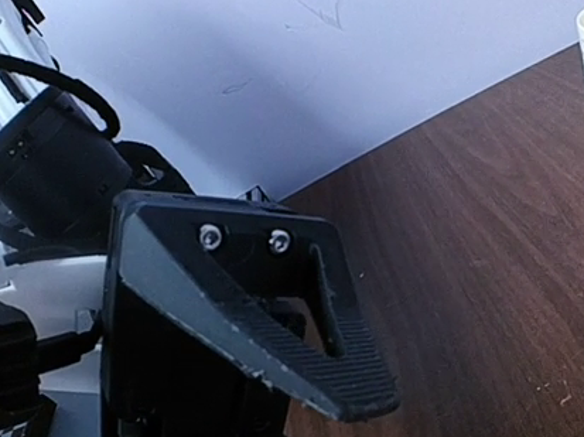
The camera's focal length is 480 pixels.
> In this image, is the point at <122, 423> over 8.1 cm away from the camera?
yes
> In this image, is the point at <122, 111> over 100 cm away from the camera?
no
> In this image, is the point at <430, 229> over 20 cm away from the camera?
yes
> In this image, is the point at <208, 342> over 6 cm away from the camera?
yes
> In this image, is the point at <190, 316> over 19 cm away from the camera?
no
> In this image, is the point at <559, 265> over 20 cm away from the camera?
yes
